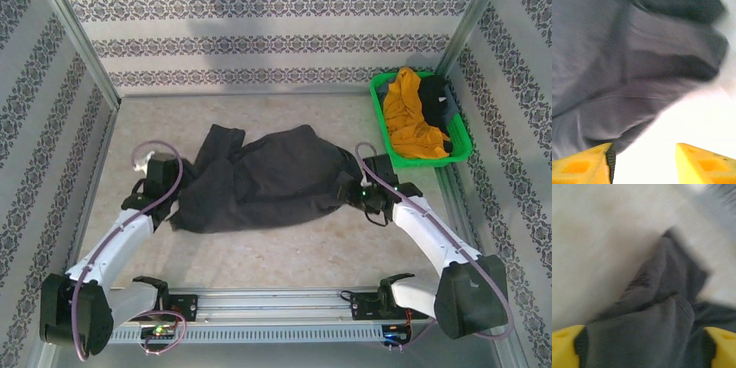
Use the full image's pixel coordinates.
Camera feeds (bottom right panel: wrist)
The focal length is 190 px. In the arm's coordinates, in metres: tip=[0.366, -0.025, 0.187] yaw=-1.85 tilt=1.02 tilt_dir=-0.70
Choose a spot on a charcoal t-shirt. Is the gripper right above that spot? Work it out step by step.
Charcoal t-shirt: pixel (661, 289)
Spot straight below the gripper: (564, 346)
Gap right in the image ≈ 0.117 m
Gap up in the image ≈ 0.082 m
Image right, in the arm's axes = (cos(yaw), sin(yaw)) = (cos(-1.85), sin(-1.85)) = (-0.276, -0.961)
Image up, in the arm's axes = (-sin(yaw), cos(yaw)) = (0.961, -0.276)
Move = gap right * image right + gap up * image up = 0.117 * (-0.276, -0.961) + 0.082 * (0.961, -0.276) = (0.047, -0.135) m
Target = tip + move = (0.366, -0.025) + (0.047, -0.135) = (0.413, -0.160) m
Distance to move = sqrt(0.047^2 + (-0.135)^2) = 0.143 m
Lined up (within 0.02 m)? 0.143 >= 0.02, so no
